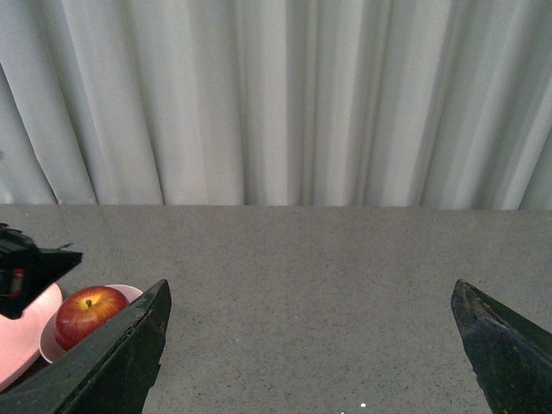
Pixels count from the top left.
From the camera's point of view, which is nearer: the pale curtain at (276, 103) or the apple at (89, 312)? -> the apple
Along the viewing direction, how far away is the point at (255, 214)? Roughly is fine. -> approximately 69 centimetres
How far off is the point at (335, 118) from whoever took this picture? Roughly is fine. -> approximately 65 centimetres
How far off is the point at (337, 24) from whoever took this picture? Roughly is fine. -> approximately 58 centimetres
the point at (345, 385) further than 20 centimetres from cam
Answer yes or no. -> yes
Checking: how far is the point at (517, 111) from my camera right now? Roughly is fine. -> approximately 64 centimetres
